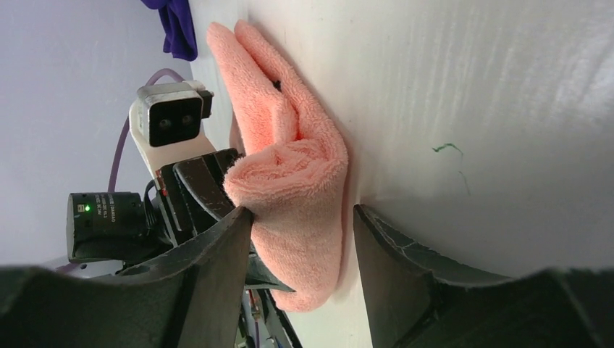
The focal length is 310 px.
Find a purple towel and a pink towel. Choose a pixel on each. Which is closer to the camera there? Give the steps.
Purple towel: pixel (182, 29), depth ≈ 45.2 cm
Pink towel: pixel (284, 181), depth ≈ 14.1 cm
Compare the depths: 14.1 < 45.2
Answer: pink towel
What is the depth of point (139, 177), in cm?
71.6
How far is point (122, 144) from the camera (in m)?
0.669
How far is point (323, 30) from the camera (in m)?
0.139
